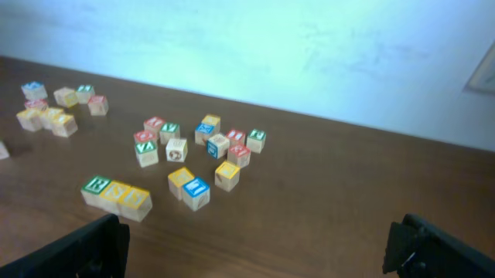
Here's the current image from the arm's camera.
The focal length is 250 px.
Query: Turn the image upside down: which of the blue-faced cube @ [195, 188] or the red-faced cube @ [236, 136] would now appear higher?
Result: the blue-faced cube
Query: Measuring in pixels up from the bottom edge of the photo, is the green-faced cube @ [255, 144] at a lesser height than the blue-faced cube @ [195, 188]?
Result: no
